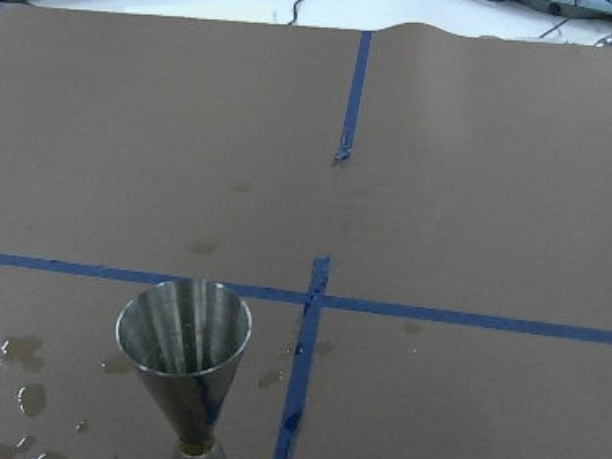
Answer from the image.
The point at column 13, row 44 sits 0.717 meters from the camera.
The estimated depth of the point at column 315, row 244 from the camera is 0.486 meters.
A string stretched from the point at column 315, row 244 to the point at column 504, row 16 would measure 0.702 meters.
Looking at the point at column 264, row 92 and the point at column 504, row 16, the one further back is the point at column 504, row 16.
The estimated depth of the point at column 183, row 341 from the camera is 0.285 meters.
